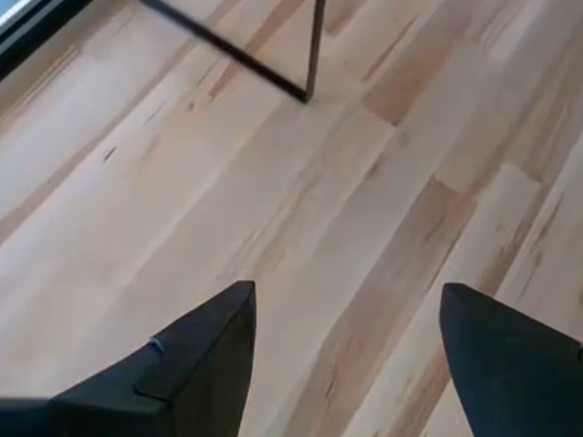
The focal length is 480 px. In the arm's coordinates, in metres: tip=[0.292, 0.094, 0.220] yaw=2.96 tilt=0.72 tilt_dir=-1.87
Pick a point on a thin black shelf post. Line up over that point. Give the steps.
Thin black shelf post: at (318, 26)
Going straight down, the gripper lands at: (295, 372)
Error right in the image ≈ 0.007 m
Error up in the image ≈ 0.209 m
Image right, in the arm's axes = (cos(yaw), sin(yaw)) = (cos(2.96), sin(2.96)) = (-0.984, 0.181)
Image up, in the arm's axes = (-sin(yaw), cos(yaw)) = (-0.181, -0.984)
Move = error right · image right + error up · image up = 0.007 · (-0.984, 0.181) + 0.209 · (-0.181, -0.984) = (-0.045, -0.204) m
Target = tip + move = (0.292, 0.094) + (-0.045, -0.204) = (0.247, -0.110) m
Length of the move = √((-0.045)² + (-0.204)²) = 0.209 m
Lined up already (within 0.02 m)? 0.209 ≥ 0.02, so no
